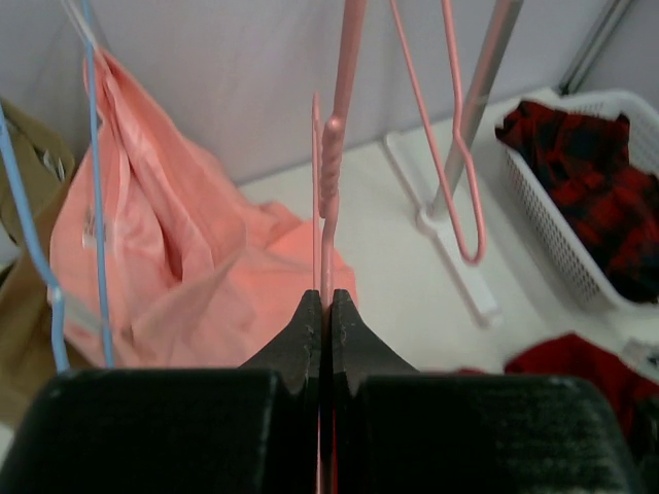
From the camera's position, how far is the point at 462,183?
68.8 centimetres

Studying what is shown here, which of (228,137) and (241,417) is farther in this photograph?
(228,137)

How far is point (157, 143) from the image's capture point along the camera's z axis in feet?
1.219

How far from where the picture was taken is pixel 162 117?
1.183ft

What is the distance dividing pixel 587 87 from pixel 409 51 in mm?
466

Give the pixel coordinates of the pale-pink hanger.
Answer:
(327, 175)

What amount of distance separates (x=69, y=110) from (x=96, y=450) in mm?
519

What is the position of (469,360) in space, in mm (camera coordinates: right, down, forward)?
(181, 148, 535)

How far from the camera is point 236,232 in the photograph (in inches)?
13.70

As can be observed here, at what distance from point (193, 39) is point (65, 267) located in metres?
0.308

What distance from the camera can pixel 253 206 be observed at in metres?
0.601

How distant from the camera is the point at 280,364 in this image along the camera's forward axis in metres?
0.080

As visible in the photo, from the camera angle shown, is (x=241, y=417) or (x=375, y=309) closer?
(x=241, y=417)

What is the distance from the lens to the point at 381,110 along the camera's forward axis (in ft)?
2.245

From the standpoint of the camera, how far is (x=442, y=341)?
1.803 ft

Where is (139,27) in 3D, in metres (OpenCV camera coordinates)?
(-0.206, -0.237, 0.424)

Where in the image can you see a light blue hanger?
(98, 206)

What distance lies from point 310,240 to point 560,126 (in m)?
0.442

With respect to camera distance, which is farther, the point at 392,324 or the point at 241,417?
the point at 392,324
